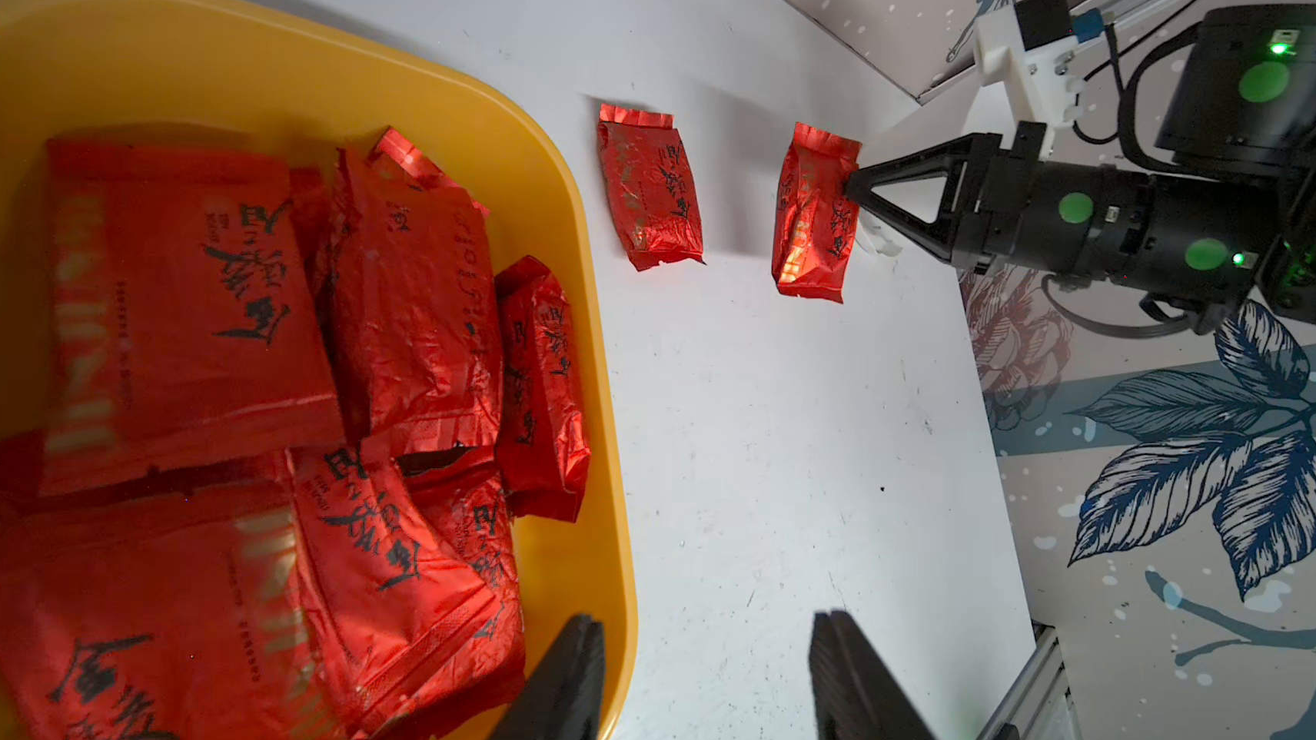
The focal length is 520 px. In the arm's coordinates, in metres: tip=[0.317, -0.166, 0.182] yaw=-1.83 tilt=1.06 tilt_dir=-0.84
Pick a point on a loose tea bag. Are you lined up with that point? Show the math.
Loose tea bag: at (651, 194)
Where the gripper would land if lowered vertically: (457, 588)
Error right in the image ≈ 0.086 m
Error up in the image ≈ 0.200 m
Image right, in the arm's axes = (cos(yaw), sin(yaw)) = (cos(-1.83), sin(-1.83)) = (-0.256, -0.967)
Image up, in the arm's axes = (-sin(yaw), cos(yaw)) = (0.967, -0.256)
Move = error right × image right + error up × image up = 0.086 × (-0.256, -0.967) + 0.200 × (0.967, -0.256) = (0.171, -0.134) m
Goal = tip + move = (0.317, -0.166) + (0.171, -0.134) = (0.488, -0.300) m
Distance to move = √(0.171² + (-0.134)²) = 0.217 m
Lined up (within 0.02 m)? 0.217 ≥ 0.02, so no
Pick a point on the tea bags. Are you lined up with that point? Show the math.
Tea bags: at (221, 336)
Where the gripper would land if lowered vertically: (457, 588)
Error right in the image ≈ -0.078 m
Error up in the image ≈ 0.064 m
Image right, in the arm's axes = (cos(yaw), sin(yaw)) = (cos(-1.83), sin(-1.83)) = (-0.256, -0.967)
Image up, in the arm's axes = (-sin(yaw), cos(yaw)) = (0.967, -0.256)
Move = error right × image right + error up × image up = -0.078 × (-0.256, -0.967) + 0.064 × (0.967, -0.256) = (0.082, 0.059) m
Goal = tip + move = (0.317, -0.166) + (0.082, 0.059) = (0.399, -0.107) m
Distance to move = √(0.082² + 0.059²) = 0.101 m
Lined up (within 0.02 m)? 0.101 ≥ 0.02, so no
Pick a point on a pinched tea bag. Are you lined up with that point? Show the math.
Pinched tea bag: at (812, 223)
Where the gripper would land if lowered vertically: (457, 588)
Error right in the image ≈ 0.172 m
Error up in the image ≈ 0.193 m
Image right, in the arm's axes = (cos(yaw), sin(yaw)) = (cos(-1.83), sin(-1.83)) = (-0.256, -0.967)
Image up, in the arm's axes = (-sin(yaw), cos(yaw)) = (0.967, -0.256)
Move = error right × image right + error up × image up = 0.172 × (-0.256, -0.967) + 0.193 × (0.967, -0.256) = (0.143, -0.216) m
Goal = tip + move = (0.317, -0.166) + (0.143, -0.216) = (0.460, -0.382) m
Distance to move = √(0.143² + (-0.216)²) = 0.259 m
Lined up (within 0.02 m)? 0.259 ≥ 0.02, so no
